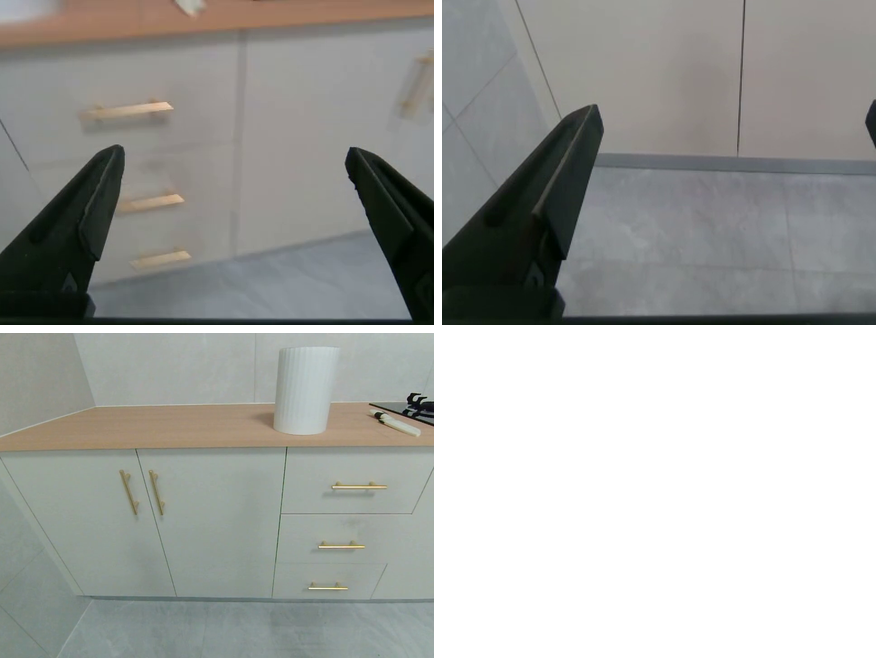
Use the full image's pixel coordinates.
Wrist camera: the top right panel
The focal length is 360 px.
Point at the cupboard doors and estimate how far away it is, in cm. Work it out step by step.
Position in the image: (634, 38)
Opposite edges: (533, 42), (741, 42)
Size in pixels = 741 − 533 = 208 px
True size ≈ 40.2 cm
Depth = focal length × true size ÷ size in pixels = 360 × 40.2 ÷ 208 = 69.6 cm
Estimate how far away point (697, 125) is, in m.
0.838
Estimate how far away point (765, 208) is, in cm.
93.0
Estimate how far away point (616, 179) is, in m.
0.988
